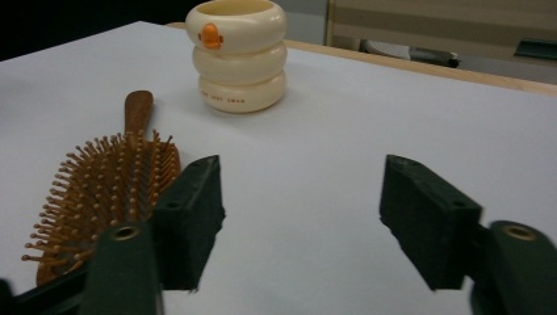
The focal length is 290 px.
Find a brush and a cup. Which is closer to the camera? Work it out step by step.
Brush: at (105, 190), depth ≈ 18.6 cm
Cup: at (238, 55), depth ≈ 27.4 cm
Comparison: 18.6 < 27.4
Closer: brush
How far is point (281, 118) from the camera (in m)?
0.31
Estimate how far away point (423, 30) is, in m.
1.25
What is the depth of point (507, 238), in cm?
6.2
